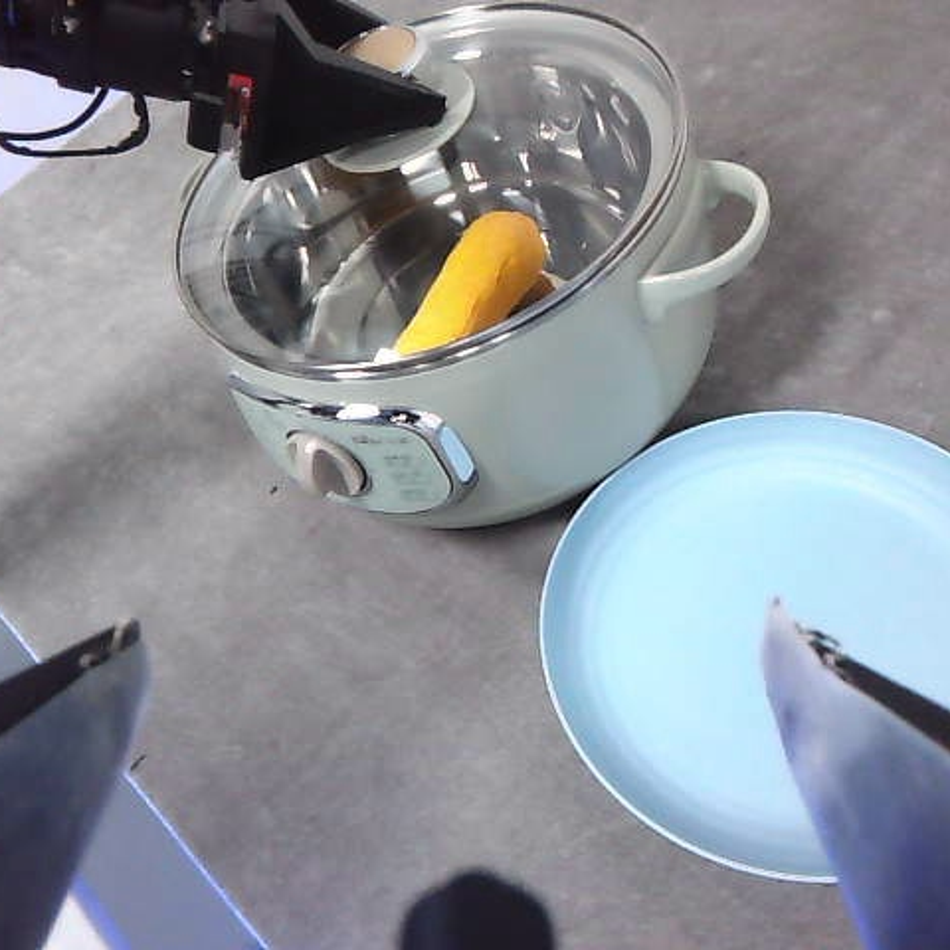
Input: Along the direction of approach, how far does the steamer at 487,416 lie ahead of the tips, in metres?
Output: 0.231
Input: If we only count the gripper's forward direction, how far is the plate at 725,574 from the fingertips, in metres?
Output: 0.238
Input: Tell me whether the steamer at 487,416 sits left of the fingers. Return a boolean.
Output: False
Input: How far apart sideways are the gripper tips and the plate at 725,574, and in what direction, in metres? Positive means right.
Output: +0.117
